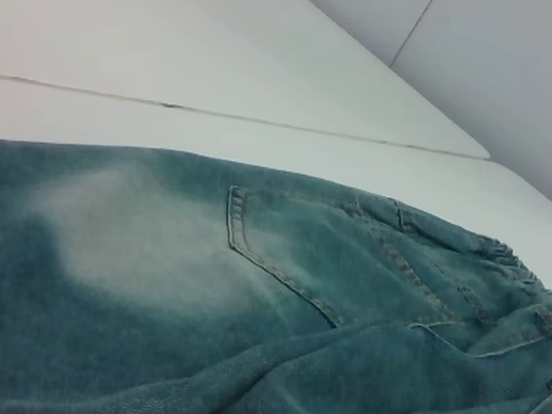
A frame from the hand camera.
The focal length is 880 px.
Need depth of the shorts seen at <188, 349> from the camera. In centimeters, please. Format: JSON
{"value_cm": 35.0}

How far does point <44, 9> lie from the point of view of this shot in centimeters? Format: JSON
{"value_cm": 59.5}

Which would the camera see as farther away: point <22, 83> or point <317, 41>? Format: JSON
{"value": "point <317, 41>"}

Camera-to-point <60, 346> range in centimeters? Format: JSON
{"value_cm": 31.1}

What's the straight distance from the shorts seen at <188, 349> over to point <22, 83> in centimeters? Format: JSON
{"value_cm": 20.8}

